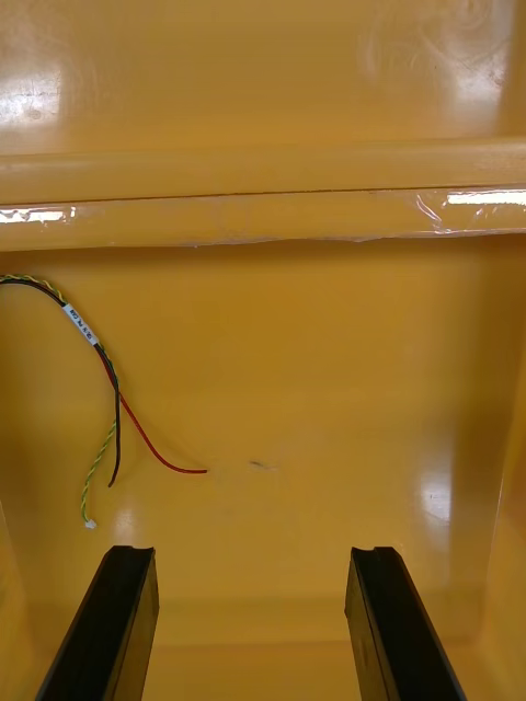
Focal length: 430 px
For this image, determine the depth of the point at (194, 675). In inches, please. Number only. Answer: 11.0
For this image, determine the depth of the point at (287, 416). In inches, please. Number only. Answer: 9.5
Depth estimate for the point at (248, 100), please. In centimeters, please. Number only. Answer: 19.4
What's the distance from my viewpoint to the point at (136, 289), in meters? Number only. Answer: 0.219
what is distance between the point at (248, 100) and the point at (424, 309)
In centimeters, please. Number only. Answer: 13.3
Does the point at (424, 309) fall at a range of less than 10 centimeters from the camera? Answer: no
